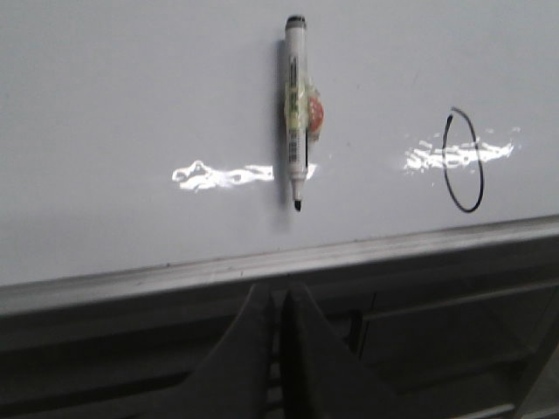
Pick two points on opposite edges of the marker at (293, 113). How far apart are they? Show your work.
Physical size ≈ 1.5 cm
Opposite edges: (285, 113), (307, 113)
Apparent size = 307 - 285 = 22 px
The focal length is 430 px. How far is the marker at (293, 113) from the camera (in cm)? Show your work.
Depth = focal length · physical size / apparent size = 430 · 1.5 / 22 = 29.3 cm
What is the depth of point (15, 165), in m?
0.265
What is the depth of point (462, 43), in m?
0.353
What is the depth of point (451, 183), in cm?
35.0
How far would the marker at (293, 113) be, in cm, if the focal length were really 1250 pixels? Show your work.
Depth = focal length · physical size / apparent size = 1250 · 1.5 / 22 = 85.2 cm
